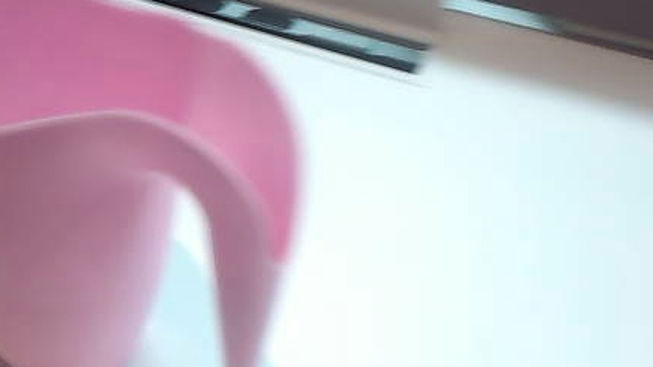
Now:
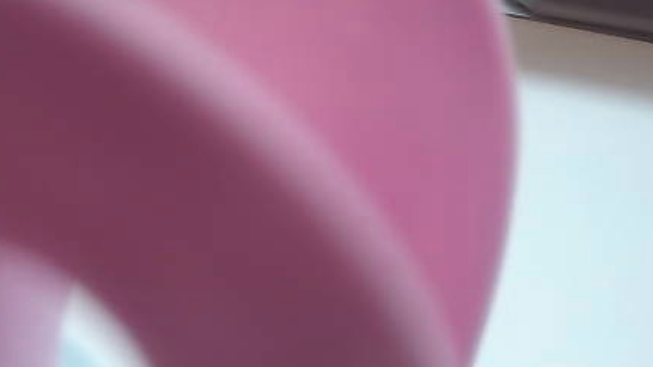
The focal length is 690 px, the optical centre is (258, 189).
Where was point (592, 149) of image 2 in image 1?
[580, 151]
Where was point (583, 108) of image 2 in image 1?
[586, 117]
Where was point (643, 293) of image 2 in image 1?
[573, 256]
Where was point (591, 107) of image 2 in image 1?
[594, 116]
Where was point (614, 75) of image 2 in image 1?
[626, 90]
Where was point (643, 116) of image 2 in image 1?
[636, 127]
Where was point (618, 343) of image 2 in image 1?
[539, 285]
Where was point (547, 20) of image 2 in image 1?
[585, 38]
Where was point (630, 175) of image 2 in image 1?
[602, 173]
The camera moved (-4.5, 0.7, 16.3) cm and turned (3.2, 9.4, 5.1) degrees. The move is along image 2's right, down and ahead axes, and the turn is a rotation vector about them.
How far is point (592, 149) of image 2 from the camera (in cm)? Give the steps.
Same point in image 1: (580, 151)
Lens distortion: small
With the camera's turn undone = (580, 151) rotated by (-3.2, -9.4, -5.1) degrees = (448, 169)
Parallax in x = 448 − 592 = -144 px
Pixels from centre = 448 − 258 = 190 px
Depth = (focal length × move right − pixels from centre × move ahead) / parallax = (690 × (-4.5) − 190 × 16.3) / (-144) = (-3105 − 3097) / (-144) = -6202 / (-144) = 43.1 cm
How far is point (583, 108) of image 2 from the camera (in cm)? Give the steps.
Same point in image 1: (586, 117)
Lens distortion: small
With the camera's turn undone = (586, 117) rotated by (-3.2, -9.4, -5.1) degrees = (450, 137)
Parallax in x = 450 − 583 = -133 px
Pixels from centre = 450 − 258 = 192 px
Depth = (focal length × move right − pixels from centre × move ahead) / parallax = (690 × (-4.5) − 192 × 16.3) / (-133) = (-3105 − 3129.6) / (-133) = -6234.6 / (-133) = 46.9 cm
